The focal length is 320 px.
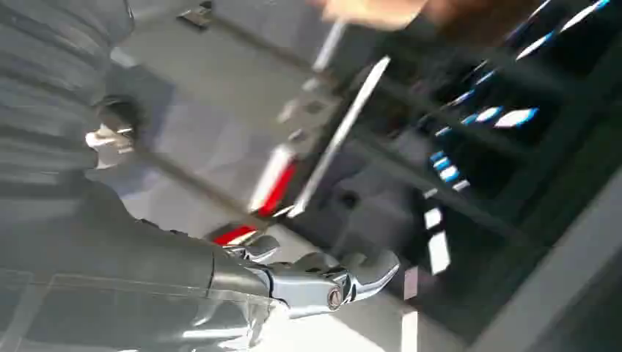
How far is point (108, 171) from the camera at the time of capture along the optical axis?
60.89 inches

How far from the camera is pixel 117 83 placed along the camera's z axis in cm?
140.2
